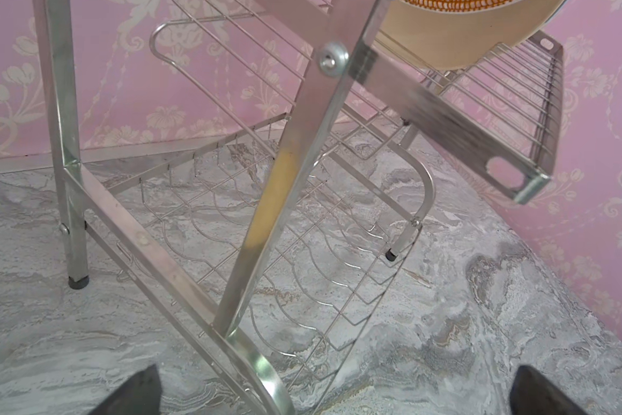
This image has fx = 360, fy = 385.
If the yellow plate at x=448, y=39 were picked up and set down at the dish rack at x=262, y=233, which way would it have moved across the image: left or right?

Left

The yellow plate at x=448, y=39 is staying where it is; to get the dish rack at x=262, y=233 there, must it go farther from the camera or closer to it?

Farther

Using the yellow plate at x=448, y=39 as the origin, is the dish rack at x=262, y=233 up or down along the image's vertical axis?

Down

